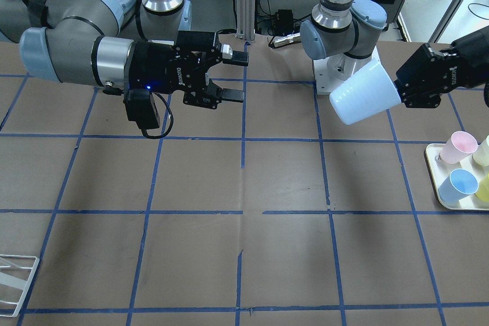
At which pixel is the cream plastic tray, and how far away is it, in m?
(467, 184), 0.868 m
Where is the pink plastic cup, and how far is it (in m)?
(460, 145), 0.942 m
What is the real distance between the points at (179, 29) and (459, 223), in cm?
96.2
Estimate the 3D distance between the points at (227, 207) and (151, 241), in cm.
21.1
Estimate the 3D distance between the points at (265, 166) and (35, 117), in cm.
73.0
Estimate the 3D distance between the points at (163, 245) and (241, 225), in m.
0.203
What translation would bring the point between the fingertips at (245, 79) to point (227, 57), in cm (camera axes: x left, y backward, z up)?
2.2, 5.5, 1.7
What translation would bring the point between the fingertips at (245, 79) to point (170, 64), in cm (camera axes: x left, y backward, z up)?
10.9, 4.2, 1.1
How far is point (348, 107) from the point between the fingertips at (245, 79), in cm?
17.0
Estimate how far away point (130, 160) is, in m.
0.910
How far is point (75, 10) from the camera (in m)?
0.494
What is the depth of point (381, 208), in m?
0.873
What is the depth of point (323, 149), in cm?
96.4
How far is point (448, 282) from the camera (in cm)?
78.6
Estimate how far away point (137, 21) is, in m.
0.908
